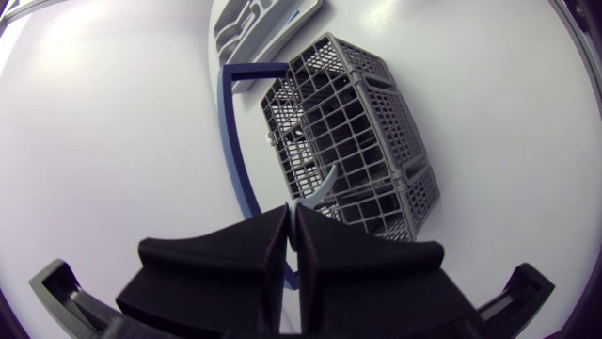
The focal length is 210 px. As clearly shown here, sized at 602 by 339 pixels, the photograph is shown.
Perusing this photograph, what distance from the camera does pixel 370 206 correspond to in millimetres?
192

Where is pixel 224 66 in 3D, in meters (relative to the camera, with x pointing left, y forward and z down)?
(0.061, 0.173, -0.078)

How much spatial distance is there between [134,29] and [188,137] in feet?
2.030

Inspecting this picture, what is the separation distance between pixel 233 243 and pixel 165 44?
0.993 meters

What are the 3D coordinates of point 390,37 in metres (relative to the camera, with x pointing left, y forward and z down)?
(-0.137, 0.243, -0.162)

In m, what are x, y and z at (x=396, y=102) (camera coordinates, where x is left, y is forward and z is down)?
(-0.118, 0.216, -0.058)

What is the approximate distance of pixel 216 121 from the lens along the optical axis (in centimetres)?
75.6

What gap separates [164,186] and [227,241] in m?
0.638

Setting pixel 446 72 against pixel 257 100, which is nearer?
pixel 446 72

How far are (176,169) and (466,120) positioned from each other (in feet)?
2.352

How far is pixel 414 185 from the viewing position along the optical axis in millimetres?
167

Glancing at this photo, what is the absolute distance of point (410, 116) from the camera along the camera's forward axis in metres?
0.233

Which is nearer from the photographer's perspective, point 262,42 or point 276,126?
point 276,126

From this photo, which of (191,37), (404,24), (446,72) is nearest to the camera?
(446,72)

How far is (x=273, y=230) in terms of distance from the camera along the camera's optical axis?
6.9cm

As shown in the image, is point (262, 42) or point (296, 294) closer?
point (262, 42)

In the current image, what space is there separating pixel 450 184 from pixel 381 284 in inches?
9.93

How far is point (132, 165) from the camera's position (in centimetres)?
52.2

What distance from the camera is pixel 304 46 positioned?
14.62 inches

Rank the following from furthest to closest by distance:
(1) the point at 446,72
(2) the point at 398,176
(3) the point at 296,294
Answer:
(3) the point at 296,294 > (1) the point at 446,72 > (2) the point at 398,176

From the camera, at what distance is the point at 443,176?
22.1 centimetres

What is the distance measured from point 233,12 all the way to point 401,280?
70.2cm

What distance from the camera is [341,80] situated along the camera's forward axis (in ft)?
0.627
